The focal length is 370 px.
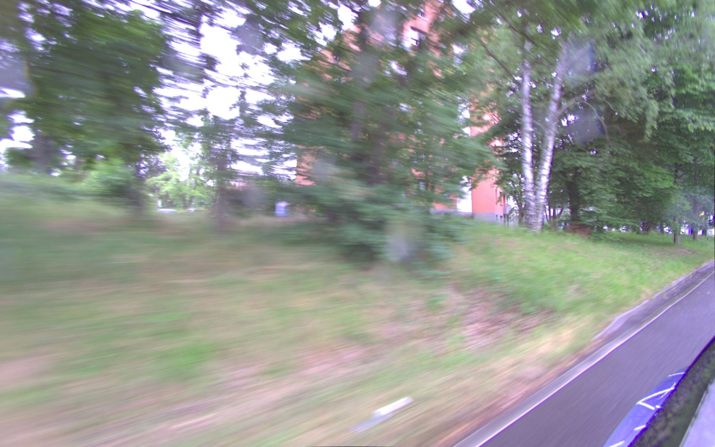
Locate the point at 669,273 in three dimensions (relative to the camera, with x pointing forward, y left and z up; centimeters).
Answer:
(955, -819, -134)

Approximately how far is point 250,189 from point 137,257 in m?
1.91

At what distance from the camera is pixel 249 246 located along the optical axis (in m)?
5.91

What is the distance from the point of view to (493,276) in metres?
6.86

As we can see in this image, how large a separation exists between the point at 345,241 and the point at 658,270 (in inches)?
360

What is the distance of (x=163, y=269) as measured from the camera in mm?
4832

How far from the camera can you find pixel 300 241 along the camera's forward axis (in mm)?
6982

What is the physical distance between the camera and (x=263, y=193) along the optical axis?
6176mm

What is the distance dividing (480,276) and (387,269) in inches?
71.3

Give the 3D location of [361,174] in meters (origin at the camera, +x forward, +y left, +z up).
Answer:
(7.84, -0.18, 0.92)

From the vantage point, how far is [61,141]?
1906cm

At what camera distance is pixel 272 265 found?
5.68 metres

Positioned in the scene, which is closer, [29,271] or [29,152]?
[29,271]

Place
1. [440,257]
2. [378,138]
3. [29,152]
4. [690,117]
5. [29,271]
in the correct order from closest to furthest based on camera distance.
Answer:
[29,271]
[440,257]
[378,138]
[690,117]
[29,152]

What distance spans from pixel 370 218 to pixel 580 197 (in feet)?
47.4

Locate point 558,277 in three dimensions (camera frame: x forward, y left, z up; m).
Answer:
(7.26, -4.03, -1.10)

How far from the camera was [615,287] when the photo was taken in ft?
22.6

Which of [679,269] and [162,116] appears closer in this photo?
[162,116]

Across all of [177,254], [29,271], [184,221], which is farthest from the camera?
[184,221]

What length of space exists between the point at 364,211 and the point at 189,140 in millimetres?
43140

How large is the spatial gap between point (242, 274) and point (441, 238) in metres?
4.06

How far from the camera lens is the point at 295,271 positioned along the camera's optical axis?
5761 millimetres

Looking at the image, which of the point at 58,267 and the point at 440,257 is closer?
the point at 58,267
